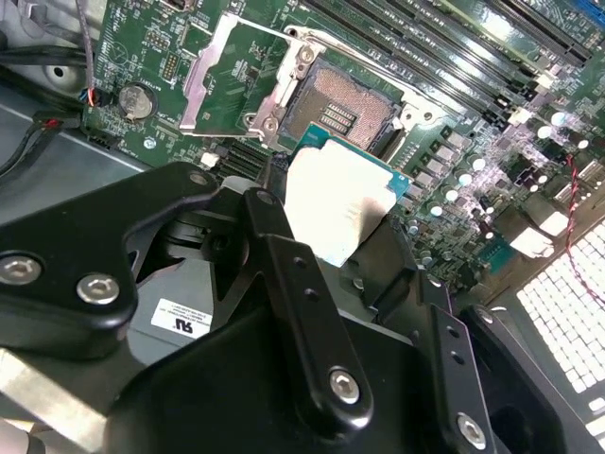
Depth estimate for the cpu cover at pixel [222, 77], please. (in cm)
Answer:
22.1 cm
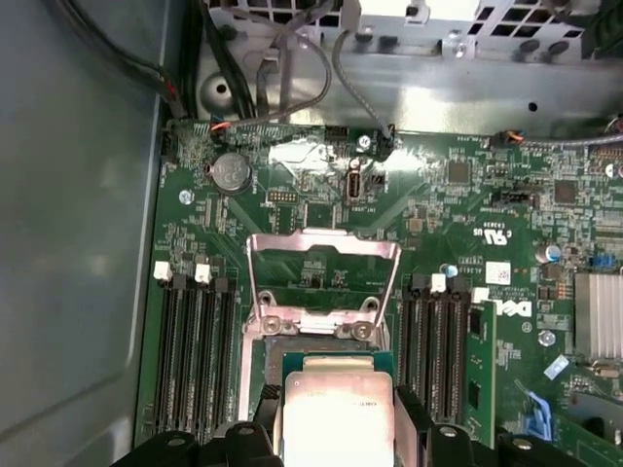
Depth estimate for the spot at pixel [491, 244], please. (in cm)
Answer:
20.5 cm
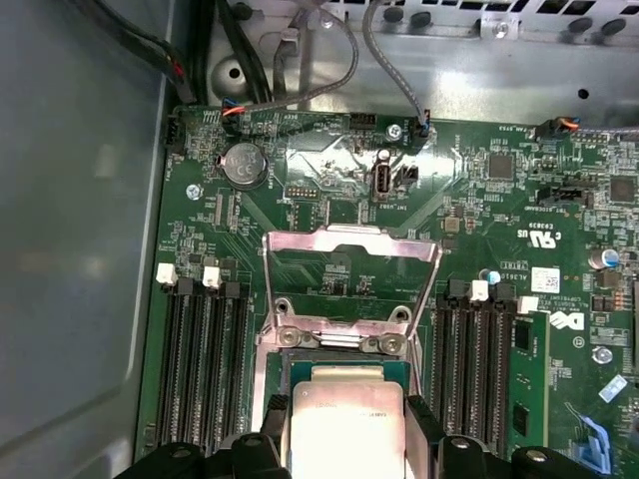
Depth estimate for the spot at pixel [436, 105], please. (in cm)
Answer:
20.7 cm
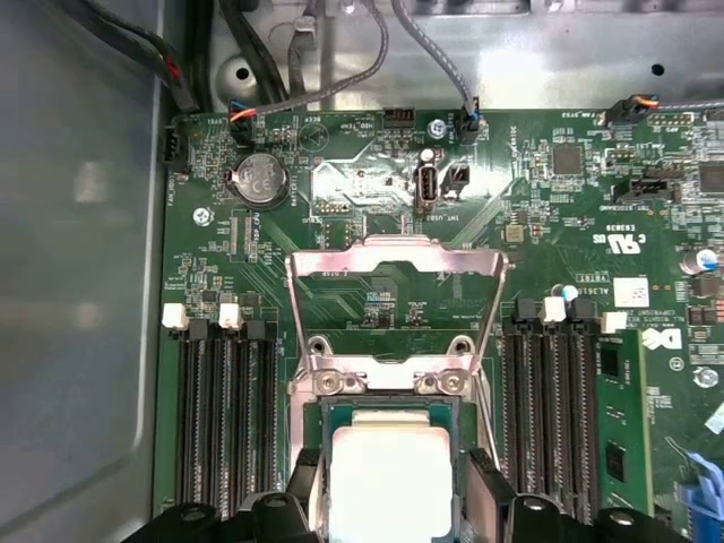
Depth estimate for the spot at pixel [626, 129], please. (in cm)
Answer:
18.0 cm
